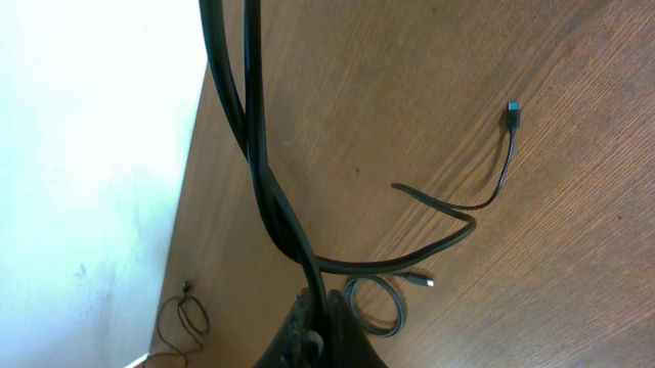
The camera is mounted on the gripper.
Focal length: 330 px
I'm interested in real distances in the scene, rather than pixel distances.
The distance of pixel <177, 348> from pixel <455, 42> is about 92.9 centimetres.
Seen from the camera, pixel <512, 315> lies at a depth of 33.8 centimetres.
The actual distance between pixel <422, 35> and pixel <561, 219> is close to 21.5 centimetres.
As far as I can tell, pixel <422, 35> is 32.6 centimetres from the camera.
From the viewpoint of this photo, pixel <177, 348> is 85.5 centimetres away.
